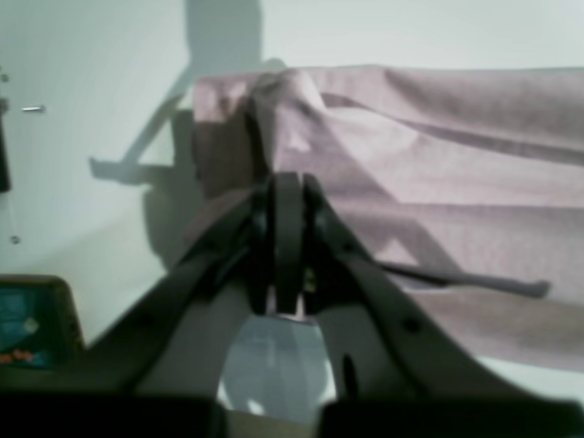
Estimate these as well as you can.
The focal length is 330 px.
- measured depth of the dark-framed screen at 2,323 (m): 0.249
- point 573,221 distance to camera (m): 0.148
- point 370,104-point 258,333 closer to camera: point 370,104
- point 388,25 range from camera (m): 0.150
